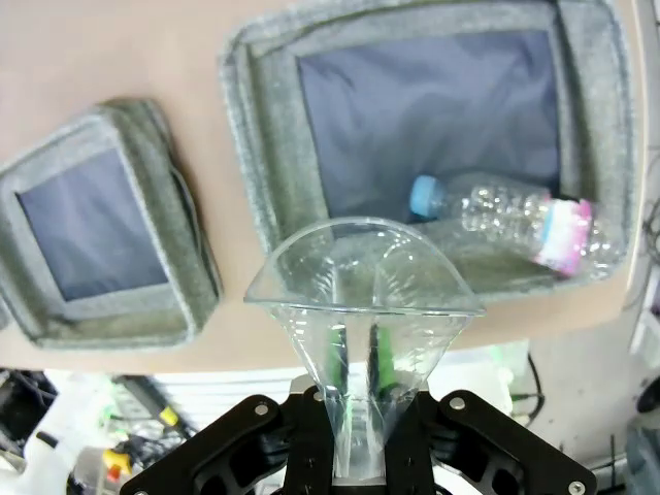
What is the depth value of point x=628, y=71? 18.0 centimeters
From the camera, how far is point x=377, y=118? 28.5 centimeters
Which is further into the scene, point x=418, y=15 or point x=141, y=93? Point x=141, y=93
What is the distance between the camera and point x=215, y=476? 7.9 centimeters
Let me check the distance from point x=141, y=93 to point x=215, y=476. 32.4 centimeters
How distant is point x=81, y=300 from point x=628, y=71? 59.9 centimeters
